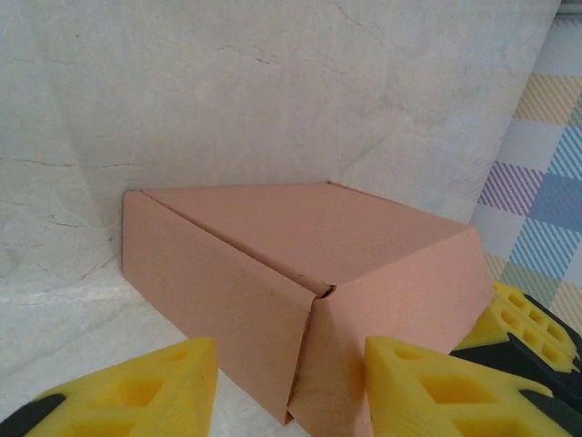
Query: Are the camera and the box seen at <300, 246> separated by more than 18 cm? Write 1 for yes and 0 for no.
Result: 0
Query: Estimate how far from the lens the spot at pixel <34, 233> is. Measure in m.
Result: 0.128 m
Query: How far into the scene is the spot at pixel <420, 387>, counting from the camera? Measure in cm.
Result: 6.5 cm
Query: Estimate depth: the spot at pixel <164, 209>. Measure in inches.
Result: 5.2 in
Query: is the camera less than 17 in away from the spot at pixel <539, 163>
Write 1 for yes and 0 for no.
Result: 0
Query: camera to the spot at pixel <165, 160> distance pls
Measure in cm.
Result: 15.7 cm
